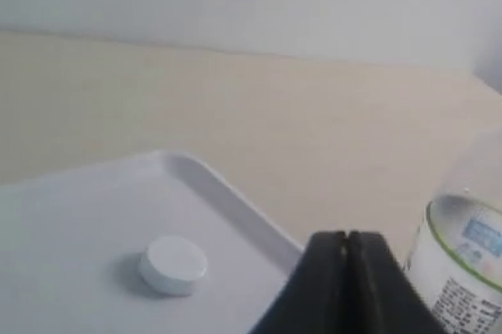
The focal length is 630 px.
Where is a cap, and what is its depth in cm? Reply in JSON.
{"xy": [176, 266], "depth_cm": 38.3}
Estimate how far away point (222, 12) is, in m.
0.704
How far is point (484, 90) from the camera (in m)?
1.095
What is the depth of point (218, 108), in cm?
61.0
